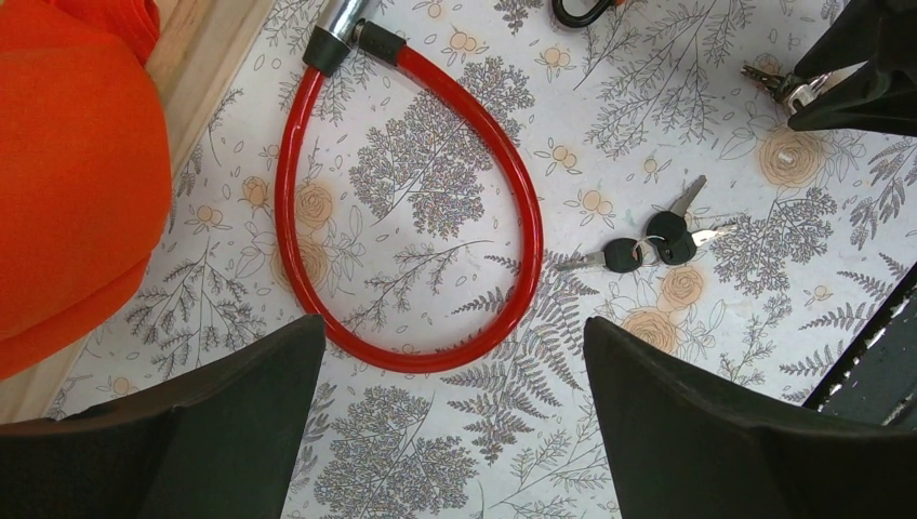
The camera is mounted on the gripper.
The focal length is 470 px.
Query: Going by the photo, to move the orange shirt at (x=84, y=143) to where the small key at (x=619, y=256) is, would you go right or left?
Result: Right
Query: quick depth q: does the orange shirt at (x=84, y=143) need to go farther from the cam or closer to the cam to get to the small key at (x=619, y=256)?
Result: Farther
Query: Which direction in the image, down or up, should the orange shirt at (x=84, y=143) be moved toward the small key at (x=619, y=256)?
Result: Down
